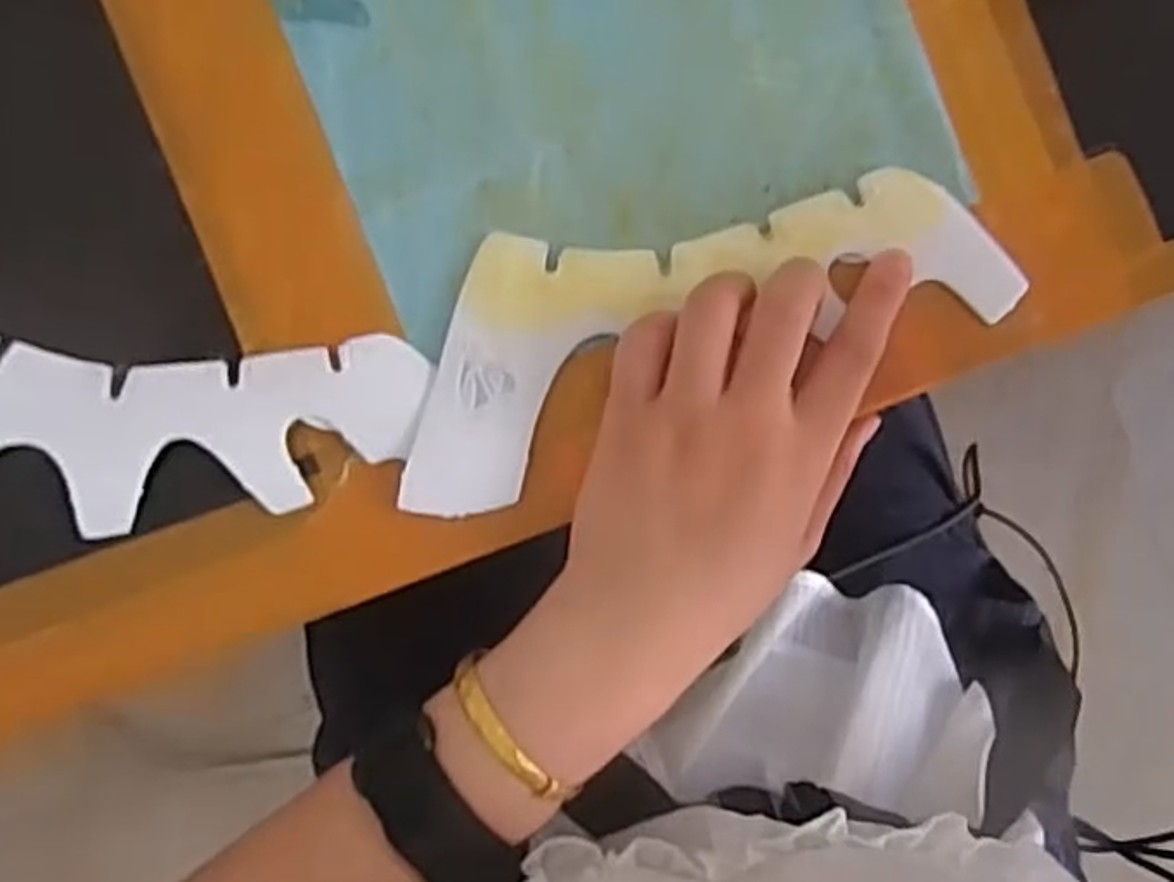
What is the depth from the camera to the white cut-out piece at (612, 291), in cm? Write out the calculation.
Edges: (398, 508), (1020, 270)
True size parallel to the image plane ≈ 22.8 cm
Apparent size = √((1020 − 398)² + (508 − 270)²) = 666 px
Focal length ≈ 1040 px
Depth = focal length × true size / apparent size = 1040 × 22.8 / 666 = 35.6 cm
